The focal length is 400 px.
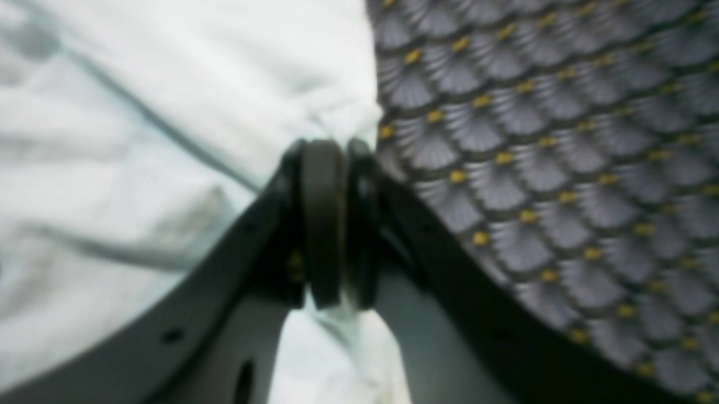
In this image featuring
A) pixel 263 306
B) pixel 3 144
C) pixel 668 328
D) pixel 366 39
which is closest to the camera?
pixel 263 306

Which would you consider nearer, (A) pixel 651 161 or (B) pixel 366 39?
(B) pixel 366 39

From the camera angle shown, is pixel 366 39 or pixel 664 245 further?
pixel 664 245

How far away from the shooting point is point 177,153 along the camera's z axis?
14.2 centimetres

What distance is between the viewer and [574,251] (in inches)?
7.45

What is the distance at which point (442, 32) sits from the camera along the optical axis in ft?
0.608

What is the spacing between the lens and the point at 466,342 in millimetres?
58

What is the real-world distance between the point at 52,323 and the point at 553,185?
20.5 cm

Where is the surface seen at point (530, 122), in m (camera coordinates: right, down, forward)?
(0.081, -0.038, 0.193)

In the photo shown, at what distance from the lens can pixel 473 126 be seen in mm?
183

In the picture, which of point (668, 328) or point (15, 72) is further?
point (668, 328)

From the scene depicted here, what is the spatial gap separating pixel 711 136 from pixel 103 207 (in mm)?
291

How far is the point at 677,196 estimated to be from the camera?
8.34 inches

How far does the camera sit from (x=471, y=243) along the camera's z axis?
0.572ft

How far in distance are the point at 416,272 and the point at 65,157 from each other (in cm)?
12.8

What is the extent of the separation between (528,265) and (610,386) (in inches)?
5.37

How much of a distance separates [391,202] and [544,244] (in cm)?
12.3

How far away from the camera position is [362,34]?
0.562 ft

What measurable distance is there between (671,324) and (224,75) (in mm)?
232

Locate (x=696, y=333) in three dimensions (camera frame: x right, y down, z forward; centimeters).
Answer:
(16.4, 6.4, 20.2)

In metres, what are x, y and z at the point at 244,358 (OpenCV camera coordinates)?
(-0.020, 0.028, 0.070)

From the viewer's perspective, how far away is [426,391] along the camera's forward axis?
0.076 meters

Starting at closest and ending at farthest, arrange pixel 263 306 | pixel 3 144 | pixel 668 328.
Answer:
pixel 263 306
pixel 3 144
pixel 668 328
